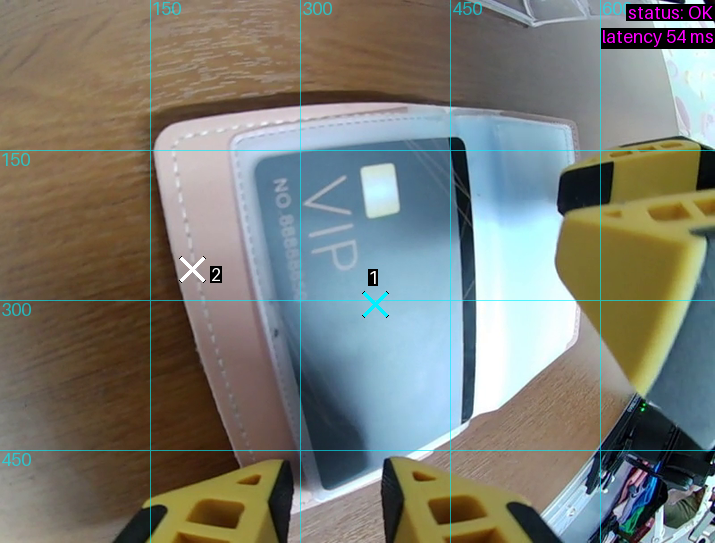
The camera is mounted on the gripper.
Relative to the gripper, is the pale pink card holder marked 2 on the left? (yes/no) yes
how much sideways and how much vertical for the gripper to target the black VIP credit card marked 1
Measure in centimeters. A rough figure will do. right 1 / up 4
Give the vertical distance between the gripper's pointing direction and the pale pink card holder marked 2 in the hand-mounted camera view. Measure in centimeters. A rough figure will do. up 5
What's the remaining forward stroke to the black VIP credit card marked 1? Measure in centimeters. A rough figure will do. 2
